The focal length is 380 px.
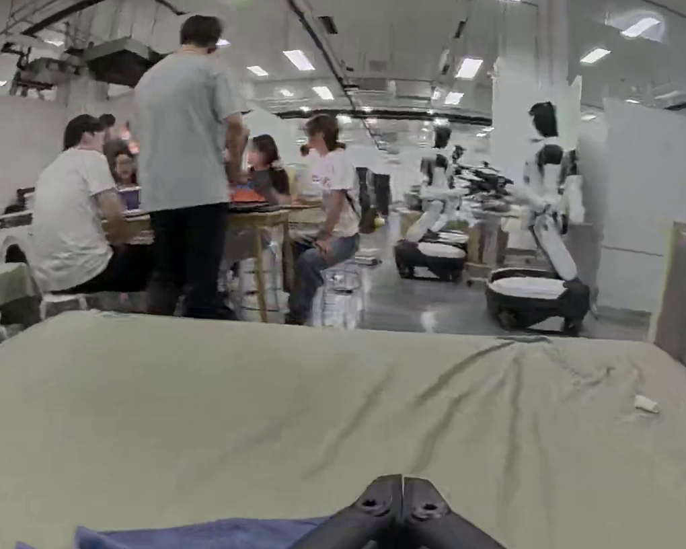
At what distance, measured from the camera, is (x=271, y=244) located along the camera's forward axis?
108.85 inches

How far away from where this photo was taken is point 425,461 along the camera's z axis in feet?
1.615

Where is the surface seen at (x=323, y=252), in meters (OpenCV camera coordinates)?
(-0.113, -0.128, 2.236)

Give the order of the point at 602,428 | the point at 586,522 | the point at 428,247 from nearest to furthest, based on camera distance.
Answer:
the point at 586,522, the point at 602,428, the point at 428,247

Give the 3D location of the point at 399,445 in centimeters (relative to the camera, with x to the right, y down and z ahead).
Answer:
(8.0, 25.9, 53.6)

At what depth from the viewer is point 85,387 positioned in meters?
0.693

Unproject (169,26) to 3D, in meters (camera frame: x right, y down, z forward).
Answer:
(-3.491, -4.737, 6.004)

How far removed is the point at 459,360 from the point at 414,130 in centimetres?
746.1

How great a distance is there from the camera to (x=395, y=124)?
7626mm

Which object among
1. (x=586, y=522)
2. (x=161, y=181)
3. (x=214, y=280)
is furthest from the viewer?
(x=214, y=280)

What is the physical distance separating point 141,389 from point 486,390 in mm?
697

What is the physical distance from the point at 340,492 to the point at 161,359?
23.25 inches

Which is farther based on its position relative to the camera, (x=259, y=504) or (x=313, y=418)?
(x=313, y=418)

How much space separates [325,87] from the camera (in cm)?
785.5

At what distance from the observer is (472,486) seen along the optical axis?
43.6 centimetres

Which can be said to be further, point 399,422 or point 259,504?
point 399,422

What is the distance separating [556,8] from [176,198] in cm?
625.9

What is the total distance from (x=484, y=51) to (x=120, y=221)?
249.89 inches

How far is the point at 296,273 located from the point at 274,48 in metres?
6.447

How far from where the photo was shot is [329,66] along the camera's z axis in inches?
289.12

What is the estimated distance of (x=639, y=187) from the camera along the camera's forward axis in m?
2.318

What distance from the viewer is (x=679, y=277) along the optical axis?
2.538 feet

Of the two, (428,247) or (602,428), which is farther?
(428,247)
